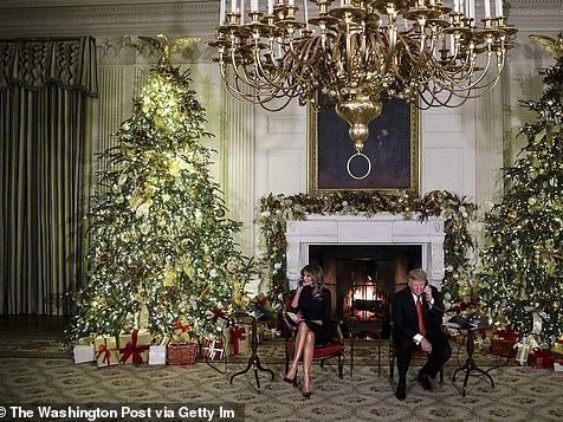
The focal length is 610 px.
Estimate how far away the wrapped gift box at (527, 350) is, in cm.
621.9
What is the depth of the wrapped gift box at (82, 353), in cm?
616.0
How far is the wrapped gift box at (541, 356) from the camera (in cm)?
607.4
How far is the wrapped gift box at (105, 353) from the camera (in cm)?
609.4
